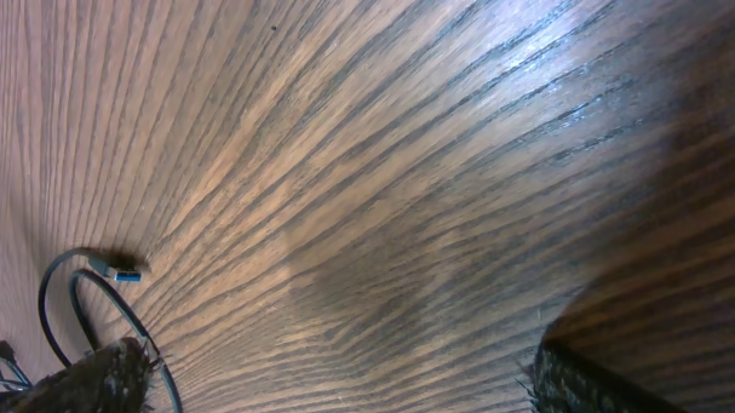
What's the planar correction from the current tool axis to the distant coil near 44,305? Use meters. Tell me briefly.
The gripper should go 0.271 m left and 0.144 m down.

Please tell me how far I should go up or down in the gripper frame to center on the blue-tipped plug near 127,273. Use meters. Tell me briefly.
It's 0.046 m down in the gripper's frame.

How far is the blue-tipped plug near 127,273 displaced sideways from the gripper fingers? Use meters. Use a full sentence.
The left-right offset of the blue-tipped plug near 127,273 with respect to the end effector is 0.121 m left.

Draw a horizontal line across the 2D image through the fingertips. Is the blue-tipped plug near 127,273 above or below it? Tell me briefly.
In the 2D image, the blue-tipped plug near 127,273 is above the fingertips.

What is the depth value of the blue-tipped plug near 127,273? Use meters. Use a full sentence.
Judging by eye, the blue-tipped plug near 127,273 is 0.214 m from the camera.

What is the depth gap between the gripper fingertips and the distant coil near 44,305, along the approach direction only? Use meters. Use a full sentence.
For the fingertips to be even with the distant coil near 44,305, the arm must advance 0.208 m.

